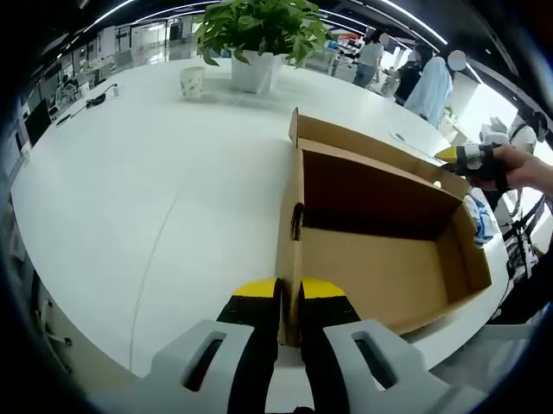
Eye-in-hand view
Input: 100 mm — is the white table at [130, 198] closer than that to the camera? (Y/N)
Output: N
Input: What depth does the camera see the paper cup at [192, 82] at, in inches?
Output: 12.9
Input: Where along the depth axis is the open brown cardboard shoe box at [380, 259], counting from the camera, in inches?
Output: 7.7
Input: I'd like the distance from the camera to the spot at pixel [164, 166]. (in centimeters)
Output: 22.9
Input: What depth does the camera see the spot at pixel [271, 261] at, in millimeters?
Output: 181
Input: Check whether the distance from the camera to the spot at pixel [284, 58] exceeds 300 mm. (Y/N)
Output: Y
